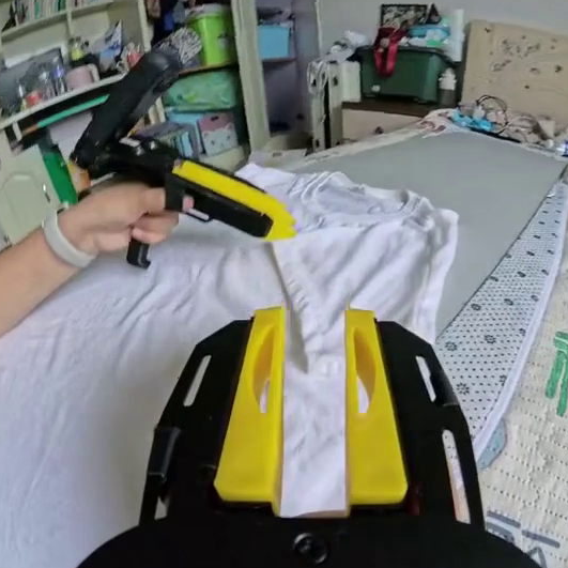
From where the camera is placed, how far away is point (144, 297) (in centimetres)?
42.9

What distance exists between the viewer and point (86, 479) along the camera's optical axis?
22.4 cm

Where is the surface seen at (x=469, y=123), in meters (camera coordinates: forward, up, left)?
(1.486, 1.008, -1.087)

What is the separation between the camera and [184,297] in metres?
0.42

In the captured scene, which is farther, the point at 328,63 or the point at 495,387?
the point at 328,63

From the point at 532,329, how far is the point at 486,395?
13.9cm

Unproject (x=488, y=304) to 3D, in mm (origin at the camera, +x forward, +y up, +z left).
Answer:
(344, -22, -272)

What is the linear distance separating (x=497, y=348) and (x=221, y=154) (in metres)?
3.11

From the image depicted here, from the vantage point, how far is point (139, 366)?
328 millimetres

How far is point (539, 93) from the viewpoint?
1.45 m

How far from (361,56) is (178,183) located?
8.470 ft

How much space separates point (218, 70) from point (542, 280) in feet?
10.12

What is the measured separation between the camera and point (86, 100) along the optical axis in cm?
204.5

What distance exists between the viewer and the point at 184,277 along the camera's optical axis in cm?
45.7

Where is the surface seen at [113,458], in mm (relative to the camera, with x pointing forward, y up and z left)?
(241, -165, 173)

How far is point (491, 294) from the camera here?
1.177 feet

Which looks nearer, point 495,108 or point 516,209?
point 516,209

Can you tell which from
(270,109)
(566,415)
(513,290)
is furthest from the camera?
(270,109)

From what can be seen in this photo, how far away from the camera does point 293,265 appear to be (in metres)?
0.44

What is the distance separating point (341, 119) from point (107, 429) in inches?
102.02

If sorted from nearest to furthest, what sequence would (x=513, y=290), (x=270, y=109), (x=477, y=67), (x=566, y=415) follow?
(x=566, y=415) < (x=513, y=290) < (x=477, y=67) < (x=270, y=109)

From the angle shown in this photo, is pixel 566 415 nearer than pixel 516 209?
Yes

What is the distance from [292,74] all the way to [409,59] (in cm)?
165.1
